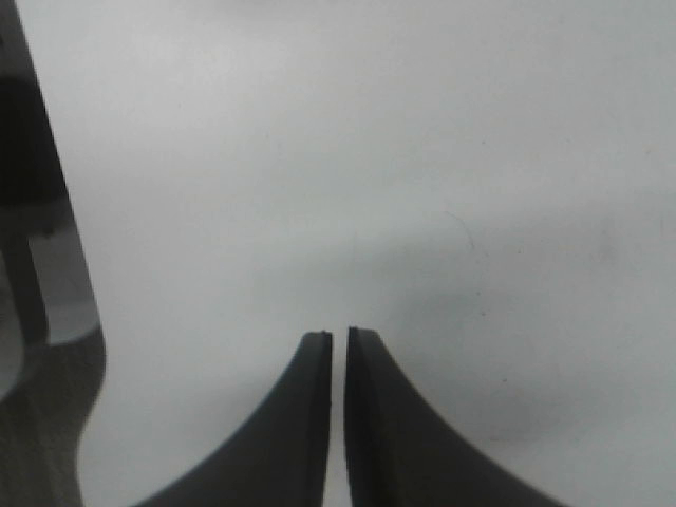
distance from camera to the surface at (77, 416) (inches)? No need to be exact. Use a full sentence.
The estimated depth of the surface at (77, 416) from the camera is 9 in.

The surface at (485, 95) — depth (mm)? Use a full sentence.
The surface at (485, 95) is at a depth of 225 mm.

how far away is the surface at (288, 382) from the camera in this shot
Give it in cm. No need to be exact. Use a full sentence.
The depth of the surface at (288, 382) is 9 cm.

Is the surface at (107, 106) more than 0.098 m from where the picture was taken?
yes

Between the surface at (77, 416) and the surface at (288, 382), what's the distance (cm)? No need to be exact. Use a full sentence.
A string stretched from the surface at (77, 416) to the surface at (288, 382) would measure 19 cm.

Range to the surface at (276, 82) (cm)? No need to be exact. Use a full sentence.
The camera sees the surface at (276, 82) at a depth of 22 cm.

